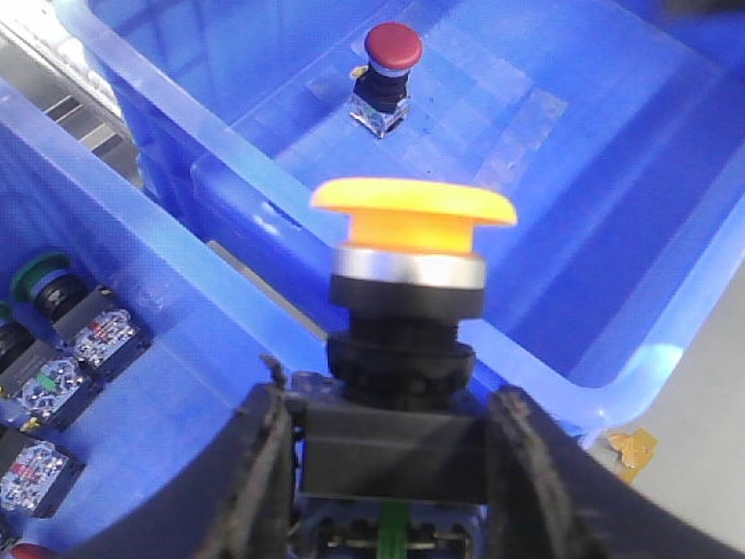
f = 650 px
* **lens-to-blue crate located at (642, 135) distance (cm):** 52.1
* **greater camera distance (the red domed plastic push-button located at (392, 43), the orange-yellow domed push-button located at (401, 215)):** red domed plastic push-button
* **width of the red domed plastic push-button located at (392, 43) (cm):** 3.7
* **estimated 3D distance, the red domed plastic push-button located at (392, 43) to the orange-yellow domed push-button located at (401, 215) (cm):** 36.3
